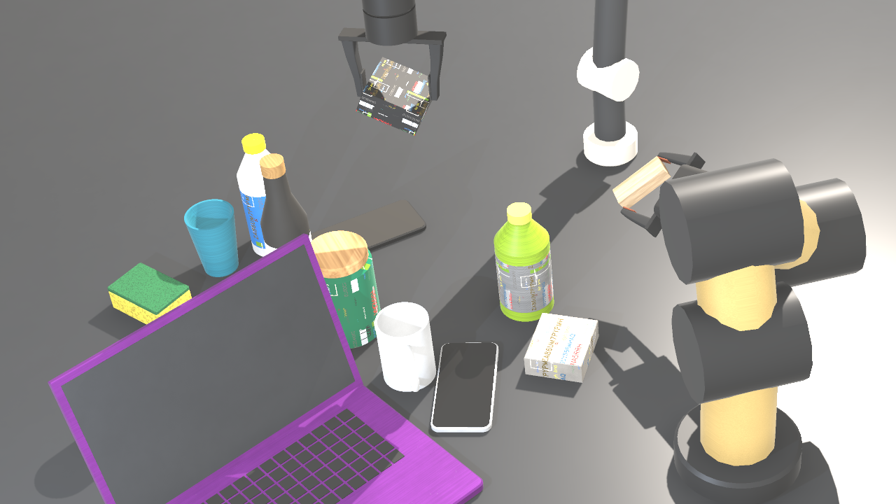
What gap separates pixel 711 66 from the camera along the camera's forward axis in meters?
2.399

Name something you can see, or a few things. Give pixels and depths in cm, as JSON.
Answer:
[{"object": "box", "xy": [561, 347], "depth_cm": 190.4}, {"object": "block", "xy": [641, 183], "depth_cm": 193.9}]

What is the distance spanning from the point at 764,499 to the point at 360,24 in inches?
47.29

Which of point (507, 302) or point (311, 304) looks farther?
point (507, 302)

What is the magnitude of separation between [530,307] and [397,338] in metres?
0.204

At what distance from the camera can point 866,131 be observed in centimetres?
223.0

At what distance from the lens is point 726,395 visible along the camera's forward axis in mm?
1633

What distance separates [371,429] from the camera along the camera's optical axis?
1.849m

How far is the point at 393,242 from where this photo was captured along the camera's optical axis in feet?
7.020

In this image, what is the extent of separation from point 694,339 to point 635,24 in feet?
3.328

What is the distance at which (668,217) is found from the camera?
1614mm

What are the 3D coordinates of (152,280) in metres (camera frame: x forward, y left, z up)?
(2.069, 0.392, -0.038)

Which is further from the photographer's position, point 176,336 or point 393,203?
point 393,203

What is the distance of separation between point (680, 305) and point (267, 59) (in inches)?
43.71

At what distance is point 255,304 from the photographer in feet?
5.906

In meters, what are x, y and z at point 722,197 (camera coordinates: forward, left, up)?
(1.555, -0.273, 0.054)

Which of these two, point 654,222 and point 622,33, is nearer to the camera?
point 654,222

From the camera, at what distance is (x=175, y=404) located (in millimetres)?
1762
